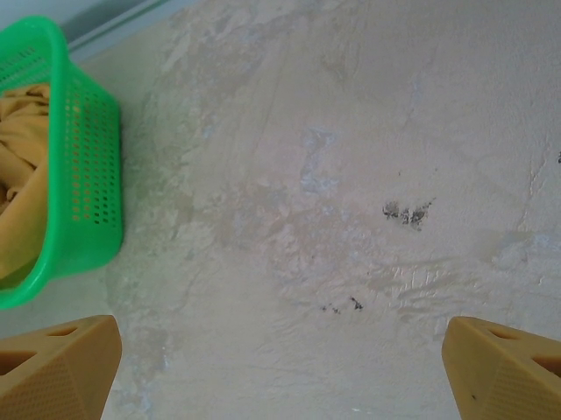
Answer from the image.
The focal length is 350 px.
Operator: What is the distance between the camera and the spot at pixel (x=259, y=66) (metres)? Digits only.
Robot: 0.321
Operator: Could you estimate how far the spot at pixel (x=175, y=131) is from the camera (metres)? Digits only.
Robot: 0.351
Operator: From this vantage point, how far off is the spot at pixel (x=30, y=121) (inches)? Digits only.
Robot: 13.8
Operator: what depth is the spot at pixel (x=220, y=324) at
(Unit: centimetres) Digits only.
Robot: 29.4
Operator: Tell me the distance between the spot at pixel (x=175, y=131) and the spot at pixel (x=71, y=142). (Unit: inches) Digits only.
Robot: 3.8
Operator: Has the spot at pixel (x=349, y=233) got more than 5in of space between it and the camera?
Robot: yes
